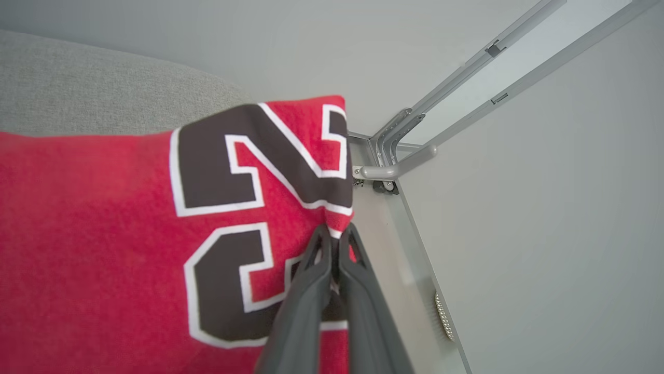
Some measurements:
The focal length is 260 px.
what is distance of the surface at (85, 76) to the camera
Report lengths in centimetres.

19.9 centimetres

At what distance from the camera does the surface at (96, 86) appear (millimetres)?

200 millimetres

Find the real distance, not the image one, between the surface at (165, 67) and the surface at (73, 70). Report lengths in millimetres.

74 millimetres

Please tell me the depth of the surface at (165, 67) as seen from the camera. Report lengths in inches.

9.8 inches

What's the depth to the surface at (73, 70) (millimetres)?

195 millimetres

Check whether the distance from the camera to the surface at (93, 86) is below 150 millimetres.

no

